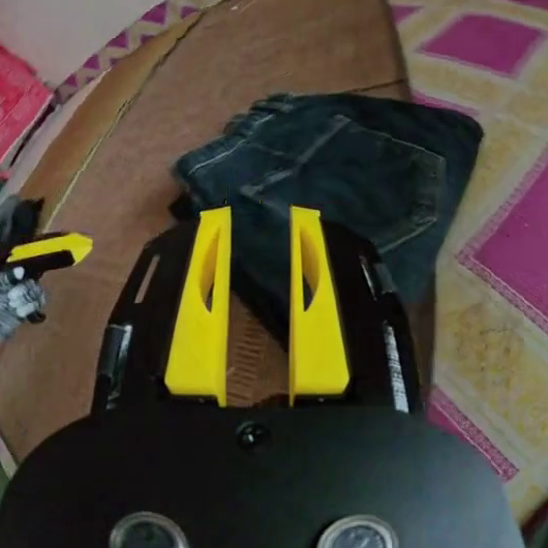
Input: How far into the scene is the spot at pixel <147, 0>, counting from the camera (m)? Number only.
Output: 1.321
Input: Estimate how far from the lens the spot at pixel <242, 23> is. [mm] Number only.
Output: 880
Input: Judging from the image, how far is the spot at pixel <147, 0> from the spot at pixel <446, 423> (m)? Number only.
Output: 2.500
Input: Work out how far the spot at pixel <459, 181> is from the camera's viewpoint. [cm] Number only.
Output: 30.1
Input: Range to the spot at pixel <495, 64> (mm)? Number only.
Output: 327
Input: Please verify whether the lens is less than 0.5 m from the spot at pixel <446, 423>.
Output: yes
